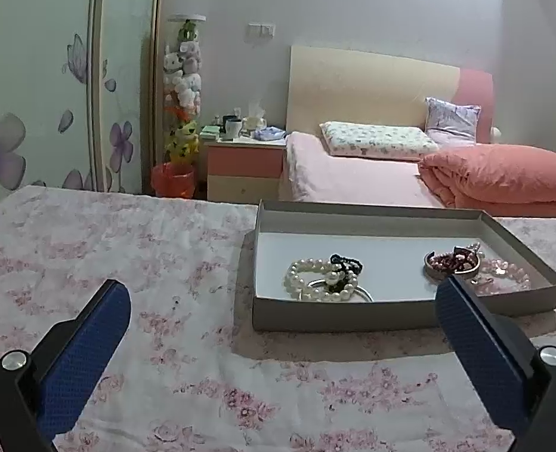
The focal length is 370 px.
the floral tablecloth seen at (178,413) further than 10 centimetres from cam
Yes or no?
Yes.
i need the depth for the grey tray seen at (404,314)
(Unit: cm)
29.1 centimetres.
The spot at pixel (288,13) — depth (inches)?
80.0 inches.
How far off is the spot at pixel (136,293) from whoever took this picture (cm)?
32.2 centimetres.
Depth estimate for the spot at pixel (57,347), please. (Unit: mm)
72 millimetres.
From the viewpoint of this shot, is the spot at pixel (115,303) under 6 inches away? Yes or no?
Yes.
